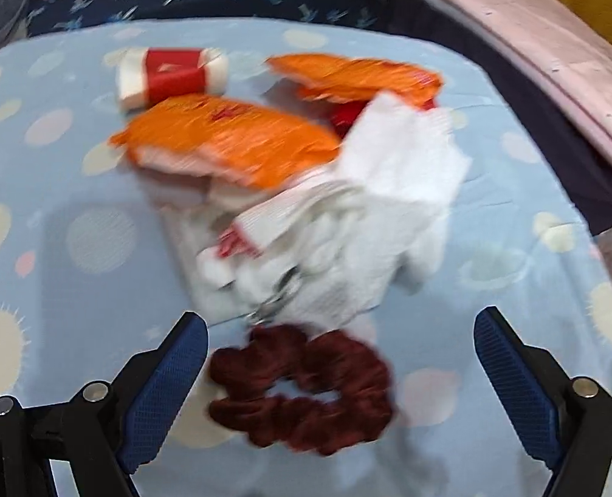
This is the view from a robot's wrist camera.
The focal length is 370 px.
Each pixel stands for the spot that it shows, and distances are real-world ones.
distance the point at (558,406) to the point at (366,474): 13.4 centimeters
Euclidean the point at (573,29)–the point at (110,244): 102.4 centimeters
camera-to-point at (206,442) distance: 16.5 centimeters
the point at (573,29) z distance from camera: 62.3 centimeters
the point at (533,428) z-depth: 6.7 centimeters
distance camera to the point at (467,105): 35.4 centimeters
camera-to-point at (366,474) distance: 16.5 centimeters
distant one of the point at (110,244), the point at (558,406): the point at (110,244)
